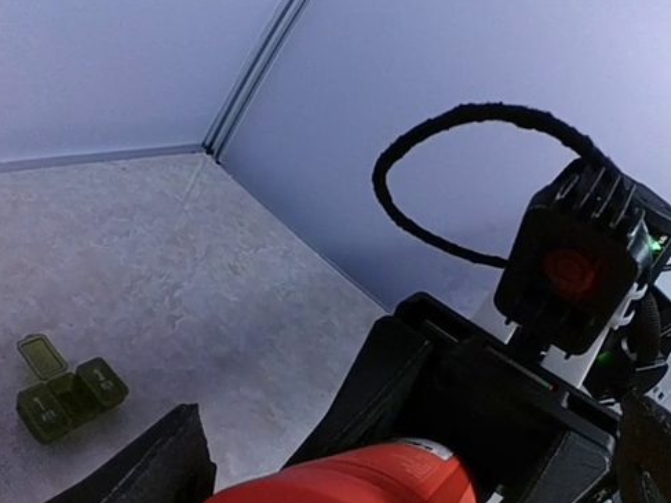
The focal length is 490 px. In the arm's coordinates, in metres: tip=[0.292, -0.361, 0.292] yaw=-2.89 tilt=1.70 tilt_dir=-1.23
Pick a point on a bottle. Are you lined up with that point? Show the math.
Bottle: pixel (365, 488)
Spot straight below the gripper: (388, 457)
Gap right in the image ≈ -0.009 m
Gap up in the image ≈ -0.017 m
Image right, in the arm's axes = (cos(yaw), sin(yaw)) = (cos(-2.89), sin(-2.89)) = (-0.969, -0.249)
Image up, in the arm's axes = (-sin(yaw), cos(yaw)) = (0.249, -0.969)
Move = gap right × image right + gap up × image up = -0.009 × (-0.969, -0.249) + (-0.017) × (0.249, -0.969) = (0.004, 0.019) m
Goal = tip + move = (0.292, -0.361) + (0.004, 0.019) = (0.296, -0.342) m
Distance to move = √(0.004² + 0.019²) = 0.019 m
Lined up (within 0.02 m)? 0.019 < 0.02, so yes
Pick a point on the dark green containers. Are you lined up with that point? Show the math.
Dark green containers: pixel (68, 390)
Spot straight below the gripper: (388, 457)
Gap right in the image ≈ -0.131 m
Gap up in the image ≈ 0.150 m
Image right, in the arm's axes = (cos(yaw), sin(yaw)) = (cos(-2.89), sin(-2.89)) = (-0.969, -0.249)
Image up, in the arm's axes = (-sin(yaw), cos(yaw)) = (0.249, -0.969)
Move = gap right × image right + gap up × image up = -0.131 × (-0.969, -0.249) + 0.150 × (0.249, -0.969) = (0.164, -0.113) m
Goal = tip + move = (0.292, -0.361) + (0.164, -0.113) = (0.456, -0.474) m
Distance to move = √(0.164² + (-0.113)²) = 0.199 m
Lined up (within 0.02 m)? 0.199 ≥ 0.02, so no
